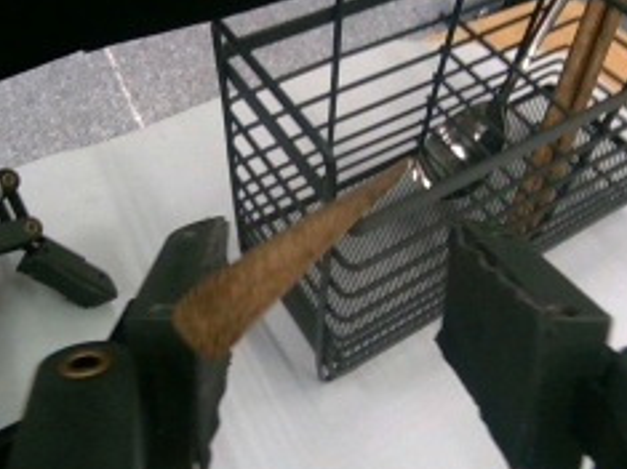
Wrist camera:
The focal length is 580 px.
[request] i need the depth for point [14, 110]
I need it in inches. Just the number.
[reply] 48.8
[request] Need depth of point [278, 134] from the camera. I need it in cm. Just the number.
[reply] 16.4
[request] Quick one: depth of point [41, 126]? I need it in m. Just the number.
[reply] 1.216
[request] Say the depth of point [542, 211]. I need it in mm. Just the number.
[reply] 249
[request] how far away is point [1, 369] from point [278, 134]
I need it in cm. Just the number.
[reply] 17.9
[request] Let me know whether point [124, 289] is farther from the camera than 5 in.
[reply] yes
